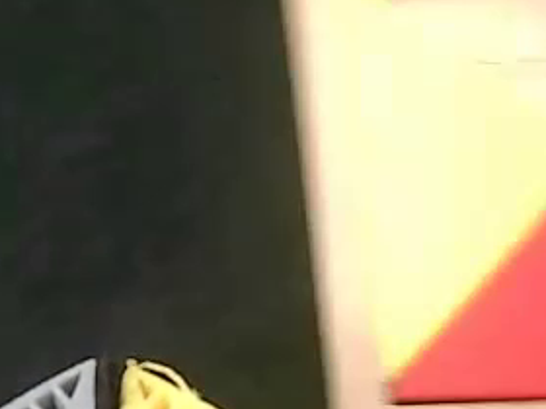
Question: Estimate the distance between the camera and the tray at pixel column 316, row 191. No need to be exact. Tell me briefly.
Answer: Its depth is about 20 centimeters.

Question: camera to the surface at column 273, row 201 distance pls
No need to be exact. Tell me briefly.
Answer: 20 centimeters, roughly.

Question: What's the z-distance of the surface at column 381, row 408 from the camera? No need to be exact. Tell me briefly.
Answer: Looks like 18 centimeters.

Question: What's the depth of the surface at column 328, row 330 in this frame? No need to be exact. Tell me briefly.
Answer: That's 19 centimeters.

